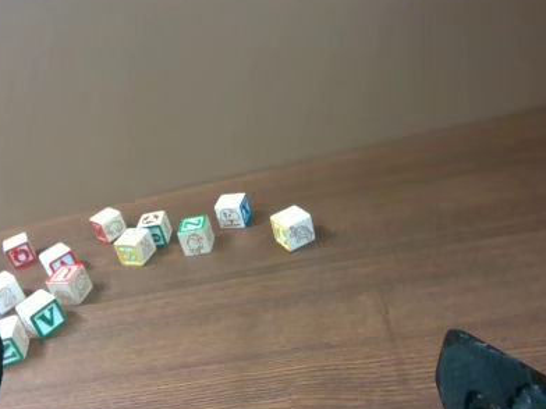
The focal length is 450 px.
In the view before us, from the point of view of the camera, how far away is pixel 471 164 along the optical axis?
0.528 metres

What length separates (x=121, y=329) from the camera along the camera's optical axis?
0.396 meters

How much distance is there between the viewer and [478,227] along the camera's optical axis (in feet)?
1.398

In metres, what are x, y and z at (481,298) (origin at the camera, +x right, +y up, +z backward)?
(0.151, -0.068, -0.352)

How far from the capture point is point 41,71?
0.547m

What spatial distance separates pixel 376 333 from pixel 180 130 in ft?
1.258

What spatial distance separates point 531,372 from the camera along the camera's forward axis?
0.256 feet

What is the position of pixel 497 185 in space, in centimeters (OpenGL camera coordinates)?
(22.3, 2.0, -47.9)

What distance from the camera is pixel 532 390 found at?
0.074m

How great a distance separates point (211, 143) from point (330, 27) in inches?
8.44

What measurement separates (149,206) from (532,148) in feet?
1.540

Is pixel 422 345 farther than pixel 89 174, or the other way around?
pixel 89 174

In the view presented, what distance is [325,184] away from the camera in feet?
1.841

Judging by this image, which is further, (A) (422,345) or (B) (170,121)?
(B) (170,121)

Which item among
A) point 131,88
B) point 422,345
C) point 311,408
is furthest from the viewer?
point 131,88

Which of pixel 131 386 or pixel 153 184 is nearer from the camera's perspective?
pixel 131 386

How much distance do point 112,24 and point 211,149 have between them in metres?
0.205

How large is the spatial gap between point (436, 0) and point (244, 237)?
363 millimetres

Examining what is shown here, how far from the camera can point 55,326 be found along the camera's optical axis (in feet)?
1.341

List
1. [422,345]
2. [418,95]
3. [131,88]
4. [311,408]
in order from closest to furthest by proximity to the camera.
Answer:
1. [311,408]
2. [422,345]
3. [131,88]
4. [418,95]

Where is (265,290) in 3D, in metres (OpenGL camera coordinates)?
(-0.008, -0.075, -0.405)

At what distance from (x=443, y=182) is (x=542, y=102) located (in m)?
0.233

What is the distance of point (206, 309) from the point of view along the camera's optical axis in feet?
1.305
